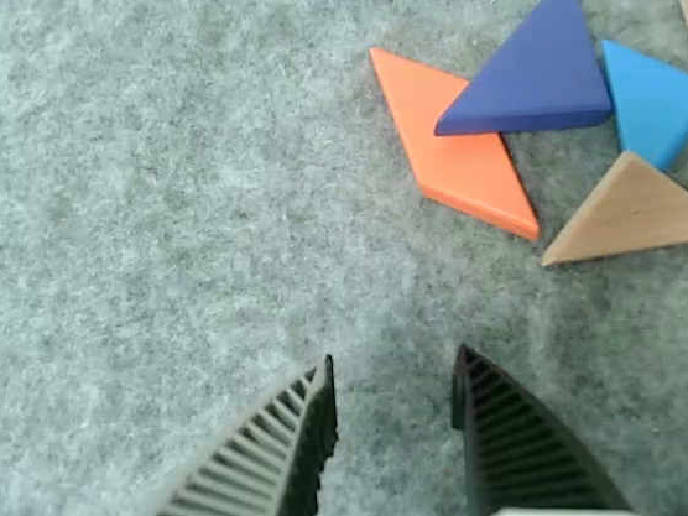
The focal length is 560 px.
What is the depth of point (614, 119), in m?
0.145
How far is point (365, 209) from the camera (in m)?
0.148
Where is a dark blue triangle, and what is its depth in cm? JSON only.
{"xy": [536, 77], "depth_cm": 14.3}
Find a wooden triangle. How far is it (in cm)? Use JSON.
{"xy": [635, 213], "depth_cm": 13.2}
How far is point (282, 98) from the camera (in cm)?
15.7
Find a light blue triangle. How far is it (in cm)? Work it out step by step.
Pixel: (653, 102)
Edges: (626, 149), (662, 62)
Size in pixels = sqrt((662 - 626)^2 + (149 - 62)^2) = 94 px
Physical size: about 2.3 cm
Depth = focal length * physical size / size in pixels = 560 * 2.3 / 94 = 13.7 cm
